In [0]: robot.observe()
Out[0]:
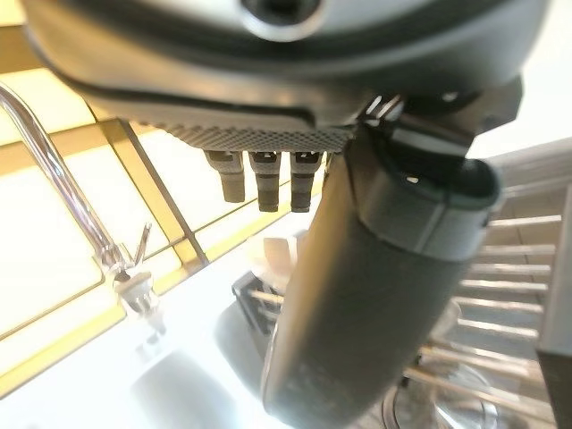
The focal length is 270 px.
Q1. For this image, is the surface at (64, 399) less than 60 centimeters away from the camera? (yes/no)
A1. Yes.

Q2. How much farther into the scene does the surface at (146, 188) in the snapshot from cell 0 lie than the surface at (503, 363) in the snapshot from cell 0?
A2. My estimate is 32 centimeters.

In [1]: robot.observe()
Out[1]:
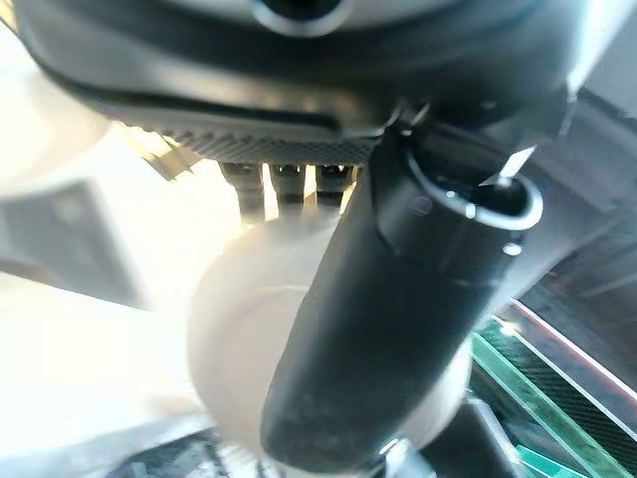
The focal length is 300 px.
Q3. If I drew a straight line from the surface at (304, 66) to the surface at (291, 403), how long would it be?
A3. Close to 7 centimeters.

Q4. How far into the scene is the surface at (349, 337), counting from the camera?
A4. Depth: 6 centimeters.

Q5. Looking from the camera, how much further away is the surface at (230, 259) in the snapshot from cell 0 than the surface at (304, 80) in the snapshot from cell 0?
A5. Roughly 38 centimeters farther from the camera.

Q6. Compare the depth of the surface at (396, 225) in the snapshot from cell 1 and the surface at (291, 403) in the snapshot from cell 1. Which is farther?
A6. It's the surface at (291, 403) in the snapshot from cell 1.

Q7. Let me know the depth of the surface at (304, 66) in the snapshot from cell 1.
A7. Looks like 5 centimeters.

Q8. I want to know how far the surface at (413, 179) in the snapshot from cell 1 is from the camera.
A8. 5 centimeters from the camera.

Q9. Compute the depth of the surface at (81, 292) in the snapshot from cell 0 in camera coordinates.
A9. Estimated at 43 centimeters.

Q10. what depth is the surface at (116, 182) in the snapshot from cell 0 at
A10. The surface at (116, 182) in the snapshot from cell 0 sits about 47 centimeters away.

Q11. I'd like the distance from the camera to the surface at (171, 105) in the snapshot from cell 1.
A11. Roughly 5 centimeters from the viewpoint.

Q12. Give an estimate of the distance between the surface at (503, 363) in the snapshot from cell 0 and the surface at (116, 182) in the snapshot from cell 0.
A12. Estimated: 56 centimeters.

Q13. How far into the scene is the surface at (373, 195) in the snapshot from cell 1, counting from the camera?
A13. Approximately 5 centimeters.

